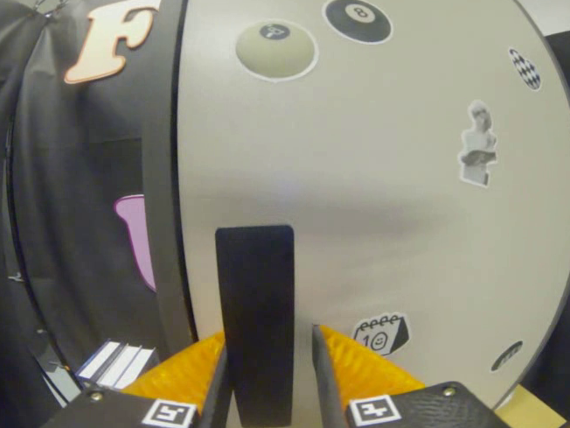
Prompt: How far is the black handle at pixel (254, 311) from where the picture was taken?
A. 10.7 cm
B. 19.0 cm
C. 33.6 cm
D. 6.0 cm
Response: A

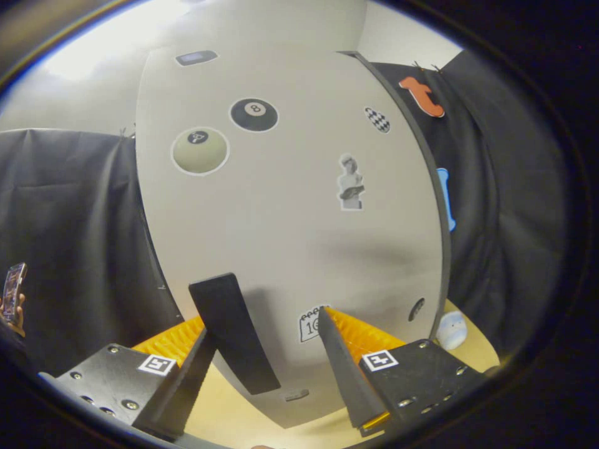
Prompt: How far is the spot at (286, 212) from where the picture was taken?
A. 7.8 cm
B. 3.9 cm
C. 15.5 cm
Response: C

